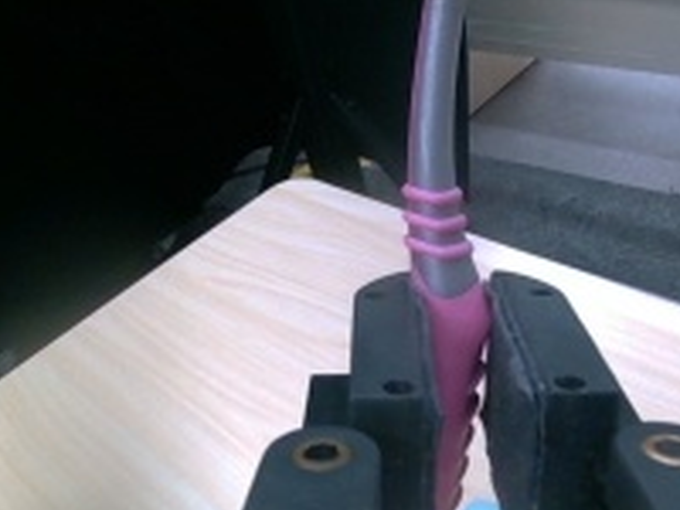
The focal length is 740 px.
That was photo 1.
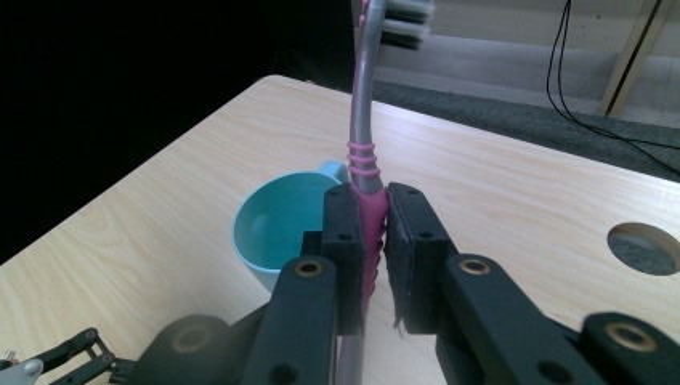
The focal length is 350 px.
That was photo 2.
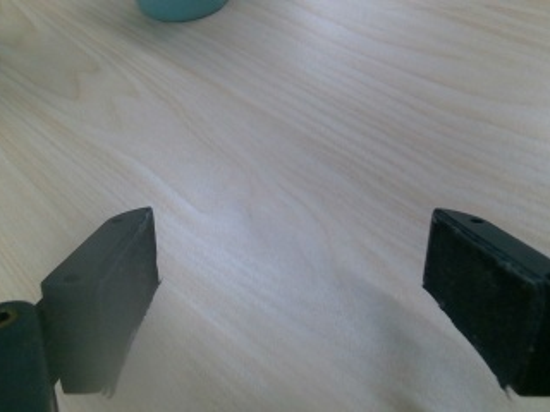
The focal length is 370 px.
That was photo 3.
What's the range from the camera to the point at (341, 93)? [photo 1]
143 cm
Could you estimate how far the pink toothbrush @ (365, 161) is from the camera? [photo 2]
9 cm
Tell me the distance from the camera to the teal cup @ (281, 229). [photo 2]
29 cm
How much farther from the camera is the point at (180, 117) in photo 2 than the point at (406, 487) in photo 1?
103 cm
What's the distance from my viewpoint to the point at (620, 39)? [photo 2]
110 cm
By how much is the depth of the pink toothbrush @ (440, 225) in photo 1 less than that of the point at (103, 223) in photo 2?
34 cm
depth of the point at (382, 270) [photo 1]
45 cm
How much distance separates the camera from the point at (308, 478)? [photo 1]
7 cm
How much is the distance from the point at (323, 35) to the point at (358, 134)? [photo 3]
8 cm
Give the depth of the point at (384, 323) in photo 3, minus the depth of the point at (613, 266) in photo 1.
-122 cm
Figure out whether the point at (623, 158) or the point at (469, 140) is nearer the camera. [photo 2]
The point at (469, 140)
